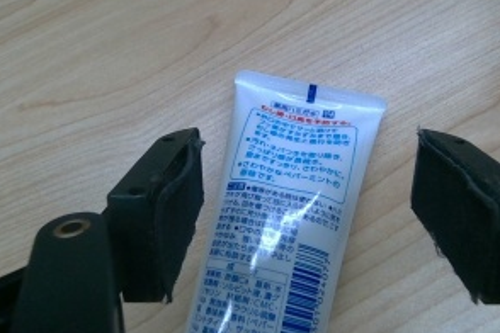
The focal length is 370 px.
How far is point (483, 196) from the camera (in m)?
0.072
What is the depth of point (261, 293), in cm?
10.5
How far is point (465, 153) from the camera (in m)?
0.086
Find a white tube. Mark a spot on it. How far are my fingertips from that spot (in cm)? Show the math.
Where the fingertips would meet: at (305, 159), depth ≈ 11.4 cm
White tube: at (288, 211), depth ≈ 11.7 cm
Forward = object depth − fingertip depth = 11.7 − 11.4 = 0.3 cm
Right of the fingertips ≈ -0.5 cm
Down from the fingertips ≈ 1.7 cm
Straight-line distance = √(forward² + right² + down²) = √(0.3² + (-0.5)² + 1.7²) = 1.8 cm
